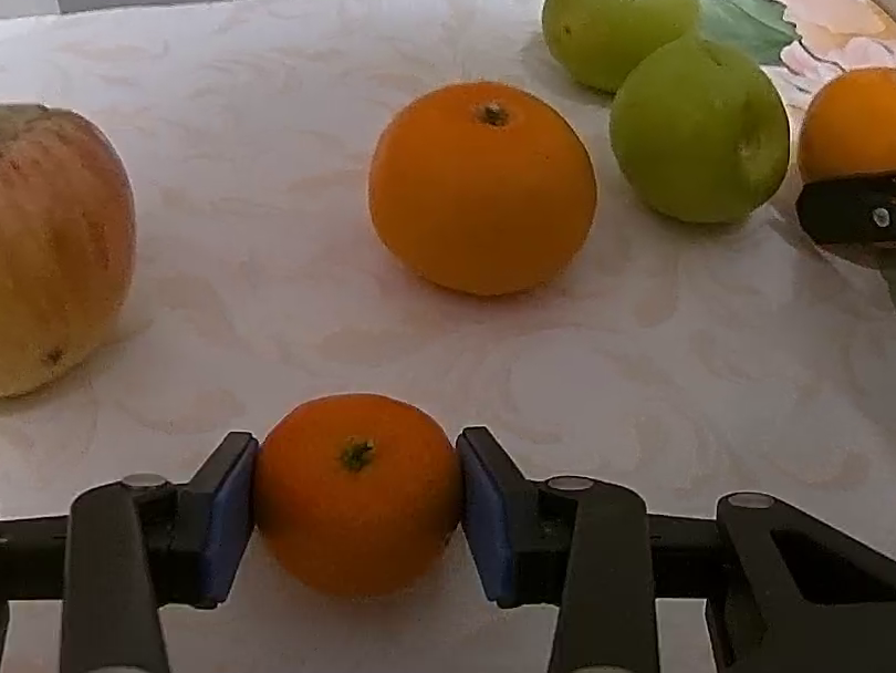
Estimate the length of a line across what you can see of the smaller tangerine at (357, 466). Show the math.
Real size ≈ 3.5 cm
Endpoints: (357, 394), (357, 597)
Apparent size = 597 - 394 = 203 px
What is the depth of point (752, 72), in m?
0.21
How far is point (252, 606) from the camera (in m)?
0.15
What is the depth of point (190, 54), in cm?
29.6
